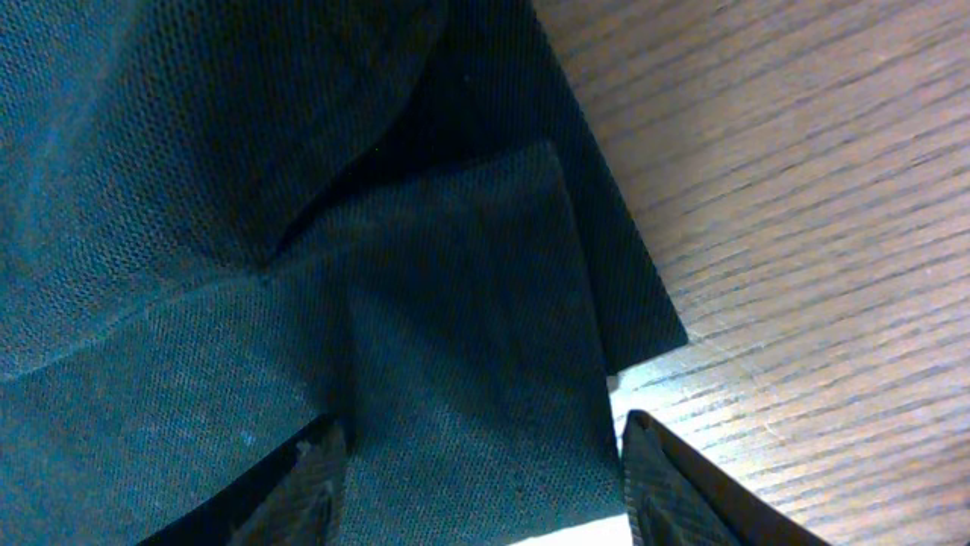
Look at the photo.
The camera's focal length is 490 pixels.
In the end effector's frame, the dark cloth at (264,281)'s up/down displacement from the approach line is 1.2 inches up.
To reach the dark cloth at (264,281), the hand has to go left.
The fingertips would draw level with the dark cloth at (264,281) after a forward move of 0.4 inches.
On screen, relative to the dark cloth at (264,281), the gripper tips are lower.
